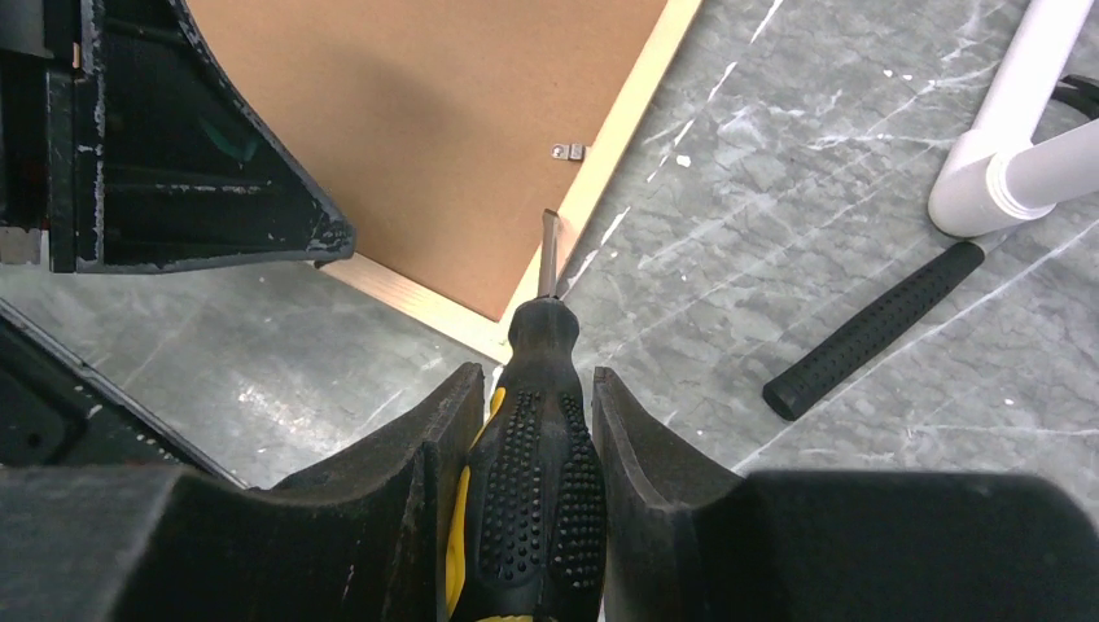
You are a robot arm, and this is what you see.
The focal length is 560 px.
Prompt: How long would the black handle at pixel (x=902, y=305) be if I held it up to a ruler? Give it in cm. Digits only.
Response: 12.8

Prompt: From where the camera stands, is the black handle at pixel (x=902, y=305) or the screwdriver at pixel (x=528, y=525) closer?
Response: screwdriver

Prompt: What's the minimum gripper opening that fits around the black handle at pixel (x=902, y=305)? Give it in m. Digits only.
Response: 0.019

